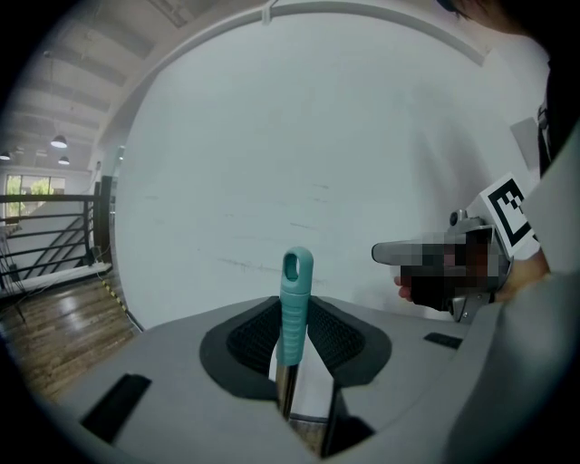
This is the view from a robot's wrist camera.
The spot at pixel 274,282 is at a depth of 12 inches.
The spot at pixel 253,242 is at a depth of 12 inches.
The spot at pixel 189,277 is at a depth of 14 inches.
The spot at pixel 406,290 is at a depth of 5 inches.
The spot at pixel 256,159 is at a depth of 12 inches.
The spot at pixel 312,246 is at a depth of 11 inches.
